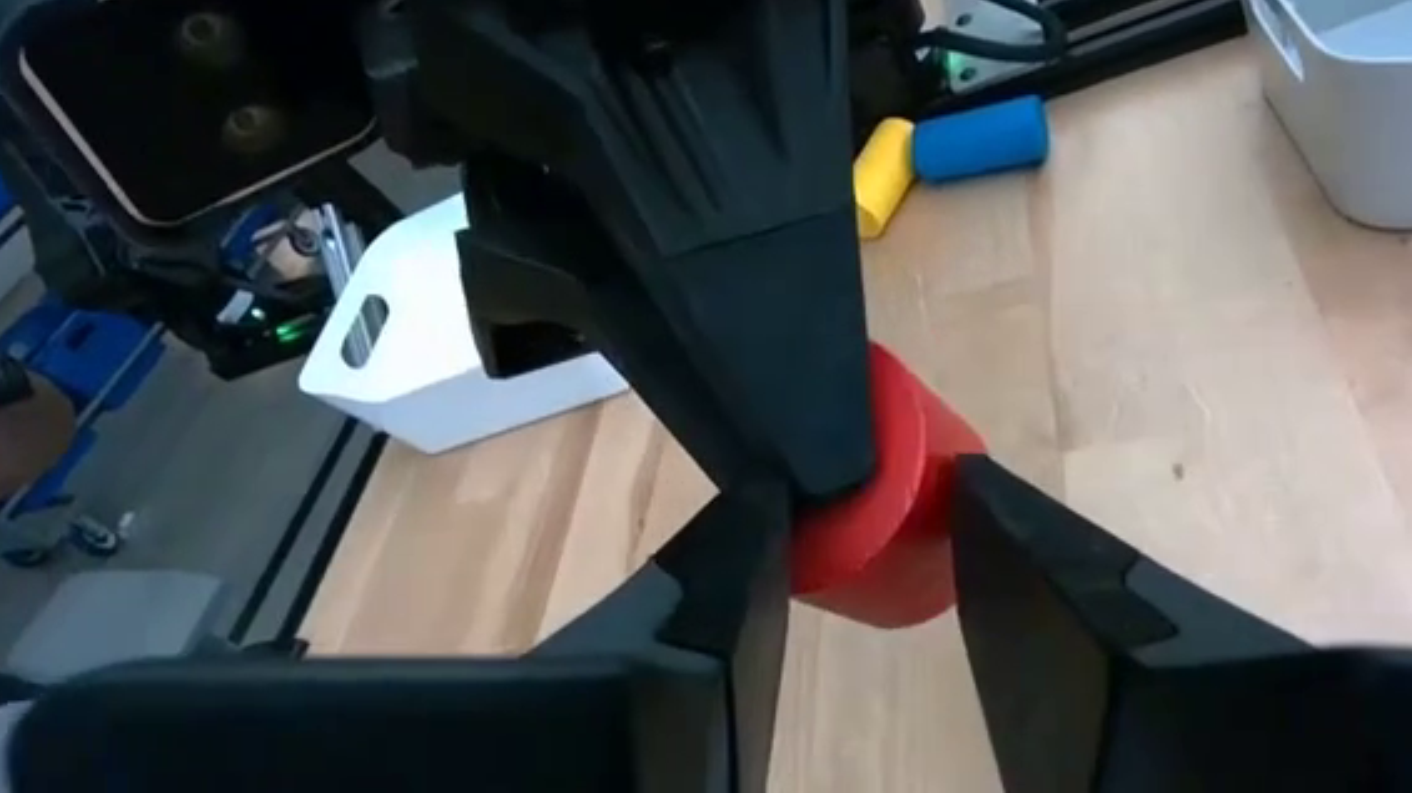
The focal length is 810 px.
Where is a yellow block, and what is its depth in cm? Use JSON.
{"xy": [881, 168], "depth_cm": 42.1}
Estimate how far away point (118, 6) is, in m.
0.102
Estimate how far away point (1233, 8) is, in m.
0.387
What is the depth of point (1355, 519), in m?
0.239
